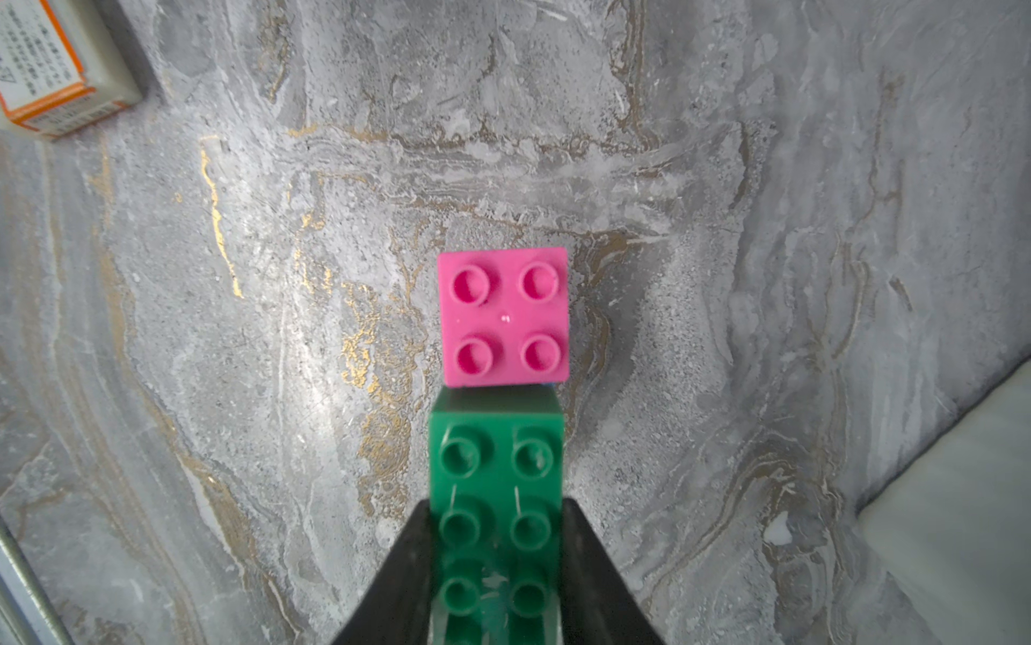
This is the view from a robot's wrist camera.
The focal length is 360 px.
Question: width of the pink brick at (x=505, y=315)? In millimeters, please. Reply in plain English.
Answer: It's about 31 mm across.

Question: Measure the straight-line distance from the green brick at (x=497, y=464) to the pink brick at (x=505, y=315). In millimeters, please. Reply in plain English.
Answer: They're about 32 mm apart.

